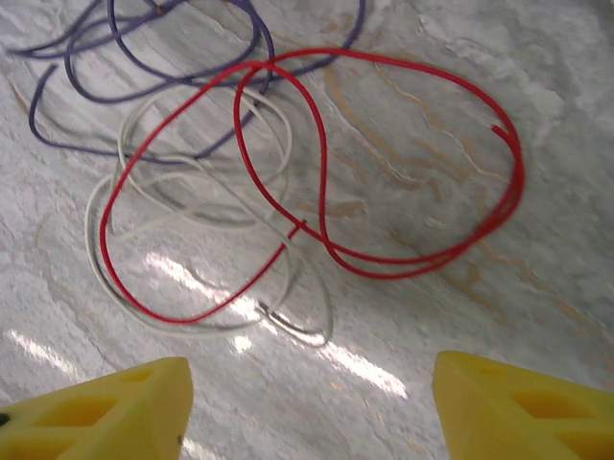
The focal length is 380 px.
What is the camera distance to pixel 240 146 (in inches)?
5.20

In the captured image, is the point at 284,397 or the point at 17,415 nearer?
the point at 17,415

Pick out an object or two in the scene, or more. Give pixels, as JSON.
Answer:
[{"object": "red cable", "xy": [520, 168]}]

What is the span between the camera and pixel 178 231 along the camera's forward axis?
0.146 m

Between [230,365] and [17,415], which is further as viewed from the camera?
[230,365]

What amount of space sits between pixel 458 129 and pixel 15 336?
20.7cm

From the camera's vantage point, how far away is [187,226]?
0.476 feet

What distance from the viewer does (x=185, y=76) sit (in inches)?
5.44

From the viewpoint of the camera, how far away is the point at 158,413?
0.248 ft

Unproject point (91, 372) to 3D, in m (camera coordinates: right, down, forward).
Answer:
(-0.096, 0.063, 0.164)

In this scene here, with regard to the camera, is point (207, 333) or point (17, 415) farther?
point (207, 333)

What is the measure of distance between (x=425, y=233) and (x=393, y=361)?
47mm

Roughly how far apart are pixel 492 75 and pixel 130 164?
0.132 m

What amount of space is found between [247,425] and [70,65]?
0.528ft

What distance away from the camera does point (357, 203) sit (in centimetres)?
12.9

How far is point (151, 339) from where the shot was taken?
0.155m

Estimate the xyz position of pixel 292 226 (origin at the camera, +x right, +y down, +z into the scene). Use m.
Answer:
(-0.006, -0.001, 0.136)

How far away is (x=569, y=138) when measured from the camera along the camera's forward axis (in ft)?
0.370
